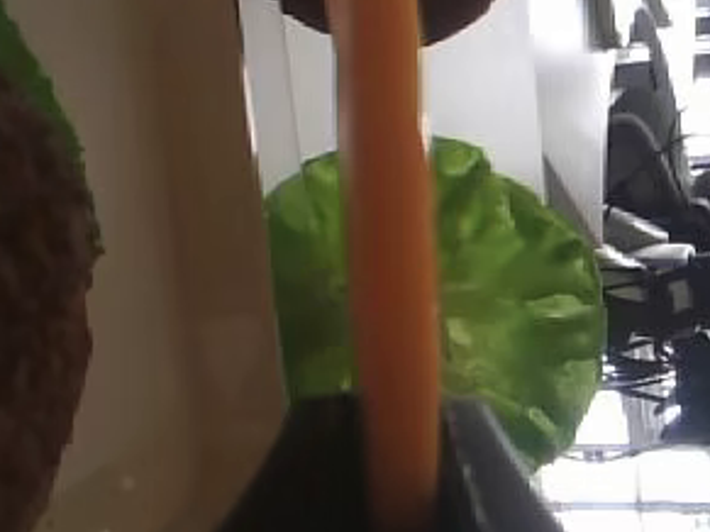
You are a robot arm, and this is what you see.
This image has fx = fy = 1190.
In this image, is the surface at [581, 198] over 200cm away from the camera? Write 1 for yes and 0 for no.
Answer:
0
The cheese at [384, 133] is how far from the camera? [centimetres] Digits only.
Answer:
8.8
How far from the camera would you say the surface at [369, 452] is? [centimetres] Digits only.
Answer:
9.3
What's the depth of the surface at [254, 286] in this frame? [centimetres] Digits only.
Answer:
32.5
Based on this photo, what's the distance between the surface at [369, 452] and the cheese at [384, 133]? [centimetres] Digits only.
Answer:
2.5
